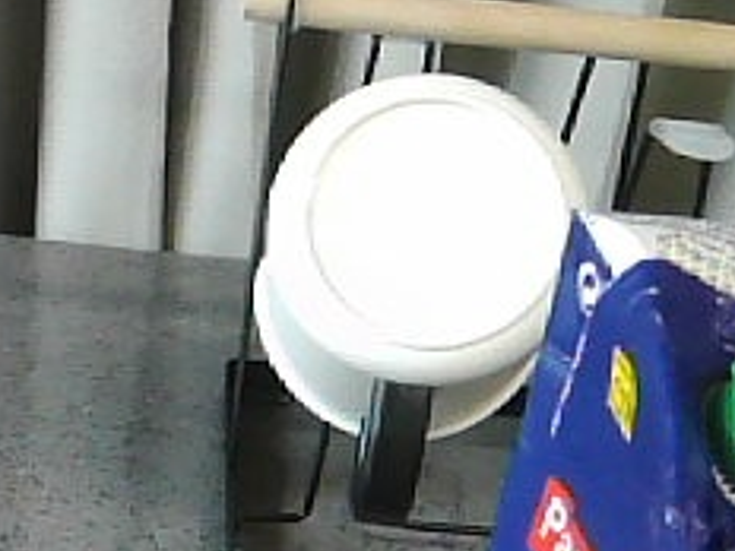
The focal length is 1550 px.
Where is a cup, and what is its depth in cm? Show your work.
Pixel: (426, 194)
Edges: (355, 431), (462, 76)
Size in the image = √((462 − 355)² + (431 − 76)²) = 371 px
Physical size ≈ 10.7 cm
Depth = focal length × physical size ÷ size in the image = 1550 × 10.7 ÷ 371 = 44.7 cm
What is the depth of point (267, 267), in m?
0.425
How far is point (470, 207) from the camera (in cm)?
41.5
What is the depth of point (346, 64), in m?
0.629
